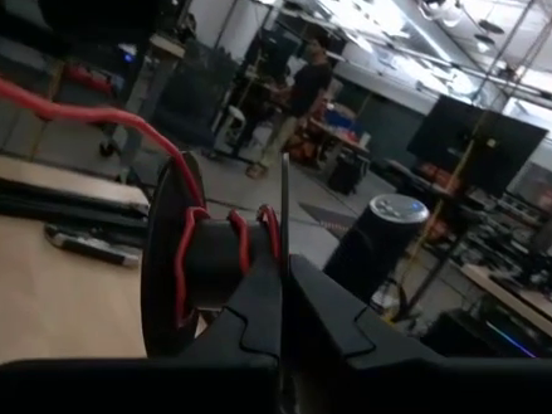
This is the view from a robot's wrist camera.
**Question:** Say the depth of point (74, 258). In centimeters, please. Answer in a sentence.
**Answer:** Along the camera's viewing axis, point (74, 258) is 52.7cm out.

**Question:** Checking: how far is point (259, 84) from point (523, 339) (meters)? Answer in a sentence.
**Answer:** Point (523, 339) lies at a distance from point (259, 84) of about 3.211m.

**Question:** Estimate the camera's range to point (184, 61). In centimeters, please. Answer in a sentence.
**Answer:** In camera coordinates, point (184, 61) has a depth of 292.0cm.

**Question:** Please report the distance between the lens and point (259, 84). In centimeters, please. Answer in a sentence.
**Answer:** The depth of point (259, 84) is 425.0cm.

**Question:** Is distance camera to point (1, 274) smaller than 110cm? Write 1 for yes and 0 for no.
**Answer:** 1

